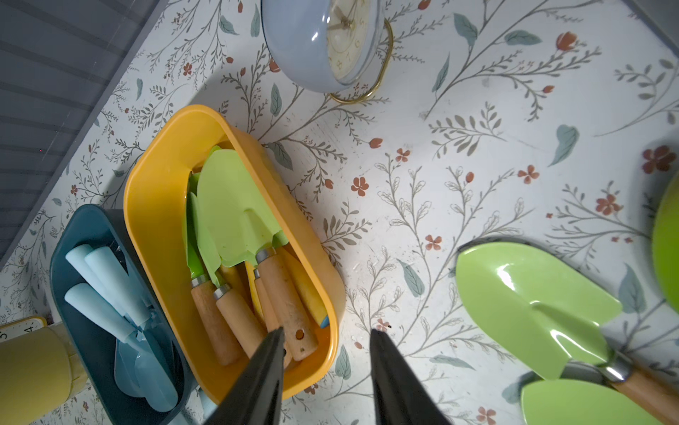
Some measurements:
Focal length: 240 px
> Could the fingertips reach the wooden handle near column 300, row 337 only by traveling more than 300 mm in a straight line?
no
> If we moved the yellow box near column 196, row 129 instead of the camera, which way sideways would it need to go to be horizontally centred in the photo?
right
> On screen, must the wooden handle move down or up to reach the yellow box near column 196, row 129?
up
